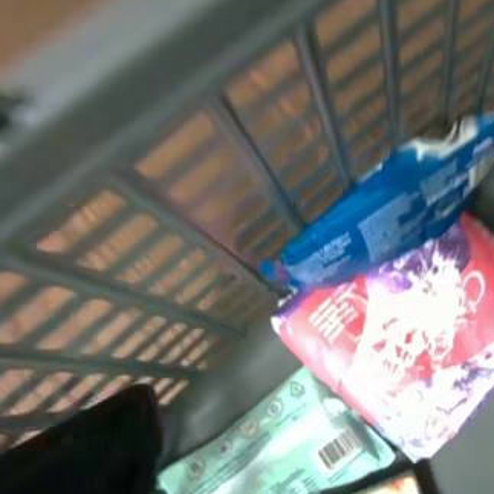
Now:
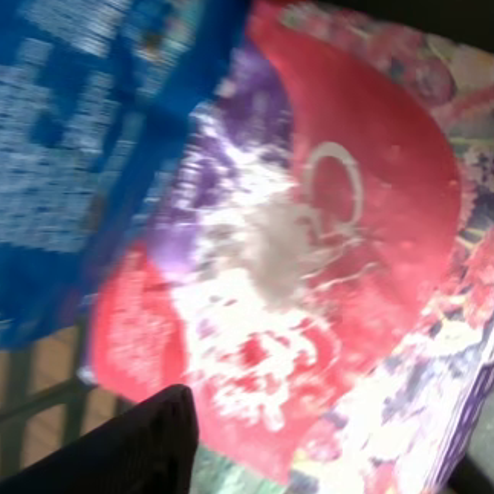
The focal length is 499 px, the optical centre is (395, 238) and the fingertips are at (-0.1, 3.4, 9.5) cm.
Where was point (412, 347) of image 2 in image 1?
[476, 360]
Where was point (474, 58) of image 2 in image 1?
out of view
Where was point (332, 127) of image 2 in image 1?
[481, 267]
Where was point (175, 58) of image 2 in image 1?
[441, 218]
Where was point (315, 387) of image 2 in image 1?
[427, 363]
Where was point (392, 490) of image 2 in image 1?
[438, 425]
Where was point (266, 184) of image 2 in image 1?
[452, 274]
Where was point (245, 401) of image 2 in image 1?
[389, 359]
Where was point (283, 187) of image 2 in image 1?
[456, 278]
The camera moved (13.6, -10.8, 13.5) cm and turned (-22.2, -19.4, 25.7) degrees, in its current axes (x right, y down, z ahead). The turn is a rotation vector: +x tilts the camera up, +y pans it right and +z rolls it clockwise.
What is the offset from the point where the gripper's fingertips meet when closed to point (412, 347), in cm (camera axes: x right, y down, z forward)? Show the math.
Same point in image 1: (476, 360)
Lens distortion: small
With the camera's turn undone = (476, 360) rotated by (22.2, 19.4, -25.7) degrees = (670, 76)
Shift in y = 76 - 347 = -271 px
Pixels from centre = 76 - 238 = -162 px
Depth = (focal length * move down - pixels from centre * move ahead) / shift = (499 * (-10.8) - (-162) * 13.5) / (-271) = (-5389.2 - (-2187)) / (-271) = -3202.2 / (-271) = 11.8 cm
Right of the camera = (x - centre x) * depth / focal length = (412 - 395) * 11.8 / 499 = 0.4 cm
Down from the camera = (y - centre y) * depth / focal length = (347 - 238) * 11.8 / 499 = 2.6 cm
From the fingertips = (right, down, depth) - fingertips = (0.4, 2.6, 11.8) - (-0.1, 3.4, 9.5) = (0.5, -0.8, 2.3) cm
Between the fingers? no
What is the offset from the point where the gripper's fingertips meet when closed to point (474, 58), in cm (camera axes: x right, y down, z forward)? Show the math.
Same point in image 1: out of view, so can't triangulate
Depth by eye: about 10.7 cm
Right of the camera = (x - centre x) * depth / focal length = (474 - 395) * 10.7 / 499 = 1.7 cm
Down from the camera = (y - centre y) * depth / focal length = (58 - 238) * 10.7 / 499 = -3.9 cm
From the fingertips = (right, down, depth) - fingertips = (1.7, -3.9, 10.7) - (-0.1, 3.4, 9.5) = (1.8, -7.3, 1.2) cm
Between the fingers? no
